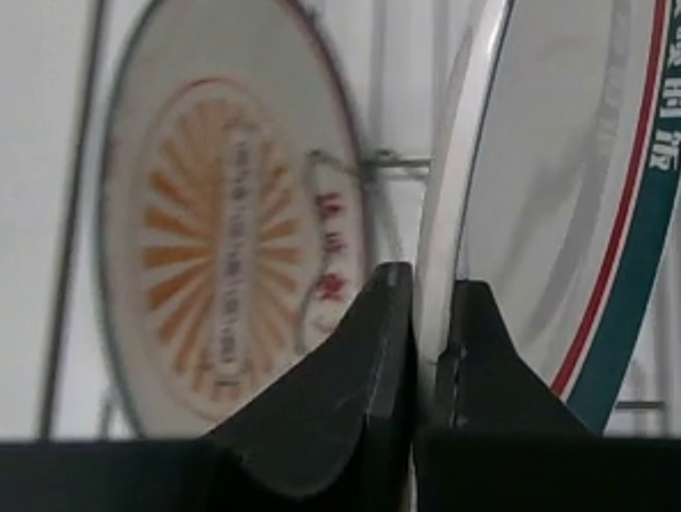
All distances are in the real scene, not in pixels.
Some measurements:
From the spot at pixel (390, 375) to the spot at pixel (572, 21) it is 11.9 cm.
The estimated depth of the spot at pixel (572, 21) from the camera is 18.9 cm.
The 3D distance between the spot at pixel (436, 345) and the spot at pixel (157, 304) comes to 19.0 cm.
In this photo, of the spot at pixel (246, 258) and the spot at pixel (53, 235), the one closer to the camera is the spot at pixel (246, 258).
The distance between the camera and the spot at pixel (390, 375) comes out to 9.9 cm.
